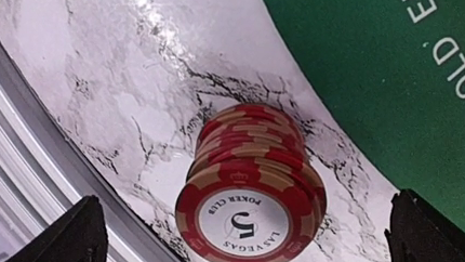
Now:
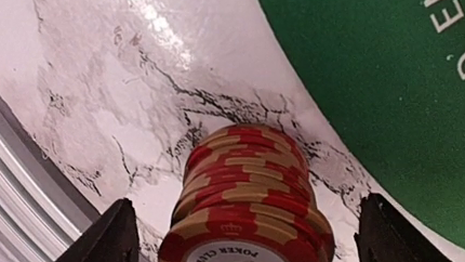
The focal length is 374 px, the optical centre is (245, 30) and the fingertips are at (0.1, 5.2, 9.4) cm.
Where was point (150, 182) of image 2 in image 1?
[164, 159]
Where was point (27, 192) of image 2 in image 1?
[46, 174]
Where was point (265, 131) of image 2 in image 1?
[267, 108]
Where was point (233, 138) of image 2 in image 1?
[239, 112]
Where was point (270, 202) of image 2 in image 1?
[271, 157]
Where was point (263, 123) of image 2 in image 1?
[265, 103]
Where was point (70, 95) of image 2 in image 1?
[95, 80]
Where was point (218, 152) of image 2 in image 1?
[227, 123]
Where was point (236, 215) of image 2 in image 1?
[243, 165]
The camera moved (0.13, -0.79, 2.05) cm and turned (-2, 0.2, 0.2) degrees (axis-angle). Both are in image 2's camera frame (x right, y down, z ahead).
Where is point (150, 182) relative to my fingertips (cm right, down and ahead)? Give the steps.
Same point in image 1: (164, 159)
Lens distortion: too large to triangulate
Depth by eye ~ 12.8 cm
Right of the camera ~ -3.5 cm
Down from the camera ~ 5.6 cm
From the fingertips = (right, down, depth) - fingertips = (-3.5, 5.6, 12.8) - (0.1, 5.2, 9.4) = (-3.6, 0.4, 3.4) cm
Between the fingers? no
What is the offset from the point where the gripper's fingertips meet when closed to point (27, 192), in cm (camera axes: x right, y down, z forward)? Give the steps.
Same point in image 1: (46, 174)
Lens distortion: too large to triangulate
Depth by eye ~ 14.1 cm
Right of the camera ~ -10.0 cm
Down from the camera ~ 7.4 cm
From the fingertips = (right, down, depth) - fingertips = (-10.0, 7.4, 14.1) - (0.1, 5.2, 9.4) = (-10.1, 2.2, 4.7) cm
Between the fingers? no
